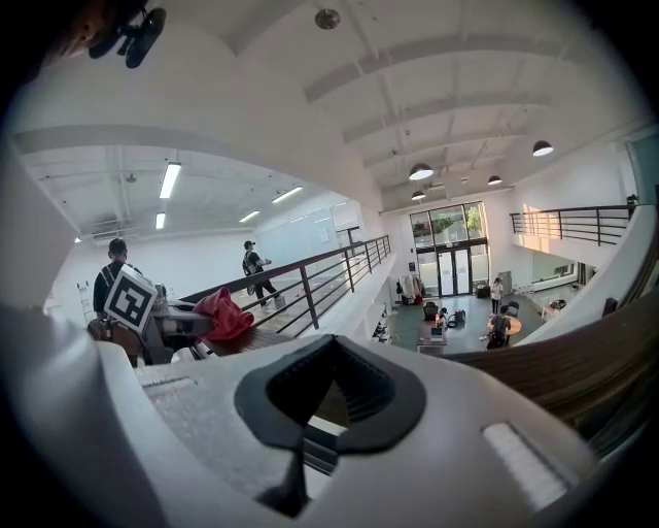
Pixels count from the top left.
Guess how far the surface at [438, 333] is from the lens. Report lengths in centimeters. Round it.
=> Approximately 350 cm.
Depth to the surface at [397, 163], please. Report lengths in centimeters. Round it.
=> Approximately 450 cm.
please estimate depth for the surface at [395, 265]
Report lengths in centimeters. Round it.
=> Approximately 713 cm.
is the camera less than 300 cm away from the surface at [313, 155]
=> Yes.
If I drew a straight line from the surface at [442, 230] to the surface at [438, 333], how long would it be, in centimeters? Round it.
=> Approximately 474 cm.
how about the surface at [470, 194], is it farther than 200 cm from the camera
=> Yes.
